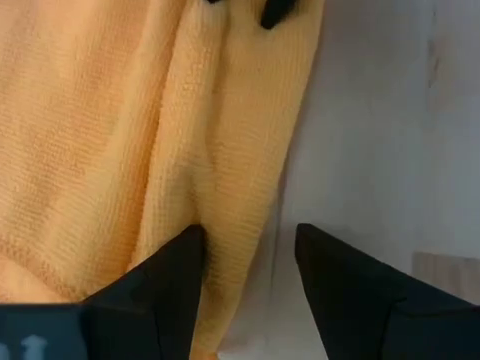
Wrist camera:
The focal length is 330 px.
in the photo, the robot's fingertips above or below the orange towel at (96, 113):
below
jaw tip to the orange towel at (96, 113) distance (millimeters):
70
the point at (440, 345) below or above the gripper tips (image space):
below
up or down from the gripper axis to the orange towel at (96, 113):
up
